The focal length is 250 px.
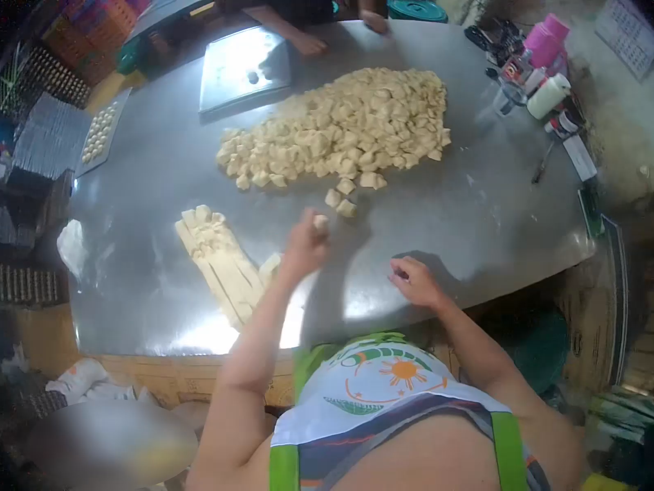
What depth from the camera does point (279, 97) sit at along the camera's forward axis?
2.279 ft

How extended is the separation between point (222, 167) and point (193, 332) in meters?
0.487

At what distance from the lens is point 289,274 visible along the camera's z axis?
1.381 ft

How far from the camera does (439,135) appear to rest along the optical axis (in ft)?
2.071

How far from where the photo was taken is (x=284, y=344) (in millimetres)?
679

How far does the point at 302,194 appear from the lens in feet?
2.134

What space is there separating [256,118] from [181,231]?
0.410 m

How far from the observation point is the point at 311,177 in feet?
2.172

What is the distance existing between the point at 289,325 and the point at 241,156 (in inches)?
20.30

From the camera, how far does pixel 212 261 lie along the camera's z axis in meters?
0.621

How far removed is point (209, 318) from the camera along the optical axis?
0.610m

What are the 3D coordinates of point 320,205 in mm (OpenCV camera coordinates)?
(-17, -100, 628)

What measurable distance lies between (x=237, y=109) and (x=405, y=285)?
2.419ft

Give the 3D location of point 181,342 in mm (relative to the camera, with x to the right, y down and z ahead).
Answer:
(-437, 286, 618)

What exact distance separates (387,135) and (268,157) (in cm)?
31.6

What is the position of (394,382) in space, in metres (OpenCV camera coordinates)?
(0.089, 0.182, 0.292)

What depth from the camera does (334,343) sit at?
0.576 meters

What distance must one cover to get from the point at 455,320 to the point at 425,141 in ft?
1.559
